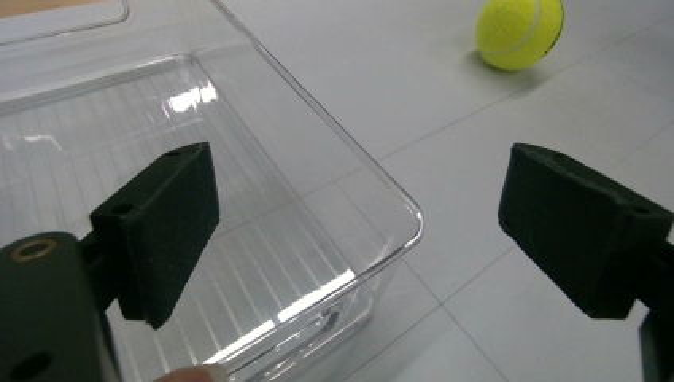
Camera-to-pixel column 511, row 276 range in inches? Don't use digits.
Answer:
seven inches
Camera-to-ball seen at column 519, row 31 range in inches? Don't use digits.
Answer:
ten inches
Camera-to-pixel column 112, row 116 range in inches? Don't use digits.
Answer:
nine inches
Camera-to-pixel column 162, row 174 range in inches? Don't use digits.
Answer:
three inches
